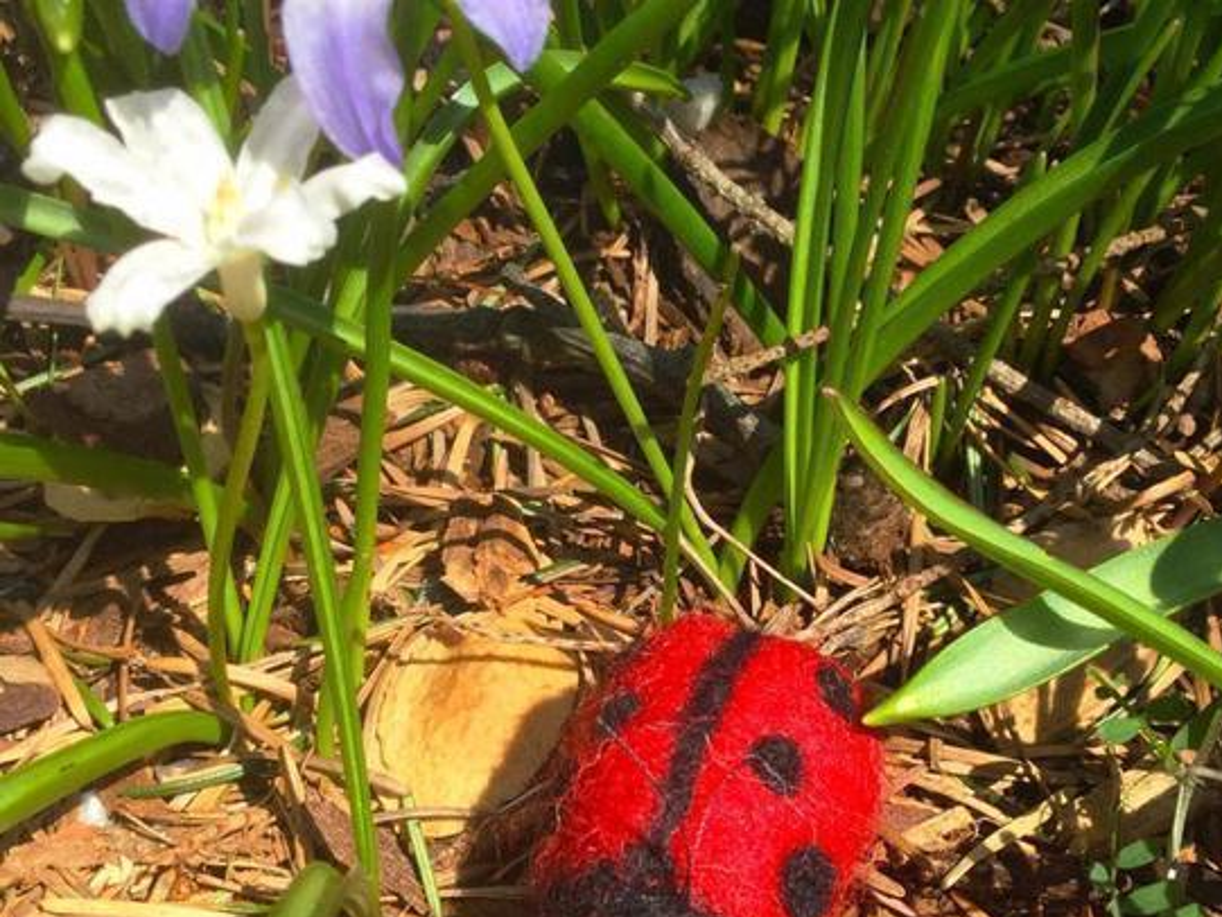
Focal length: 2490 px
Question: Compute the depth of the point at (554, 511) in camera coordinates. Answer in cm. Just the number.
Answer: 33.3

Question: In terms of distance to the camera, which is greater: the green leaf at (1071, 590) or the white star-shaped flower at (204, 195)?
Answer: green leaf

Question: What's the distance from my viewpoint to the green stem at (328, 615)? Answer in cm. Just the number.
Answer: 27.0

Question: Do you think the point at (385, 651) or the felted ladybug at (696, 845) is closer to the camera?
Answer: felted ladybug at (696, 845)

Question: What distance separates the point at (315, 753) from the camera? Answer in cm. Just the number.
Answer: 30.5

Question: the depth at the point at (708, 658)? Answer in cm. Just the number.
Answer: 28.3

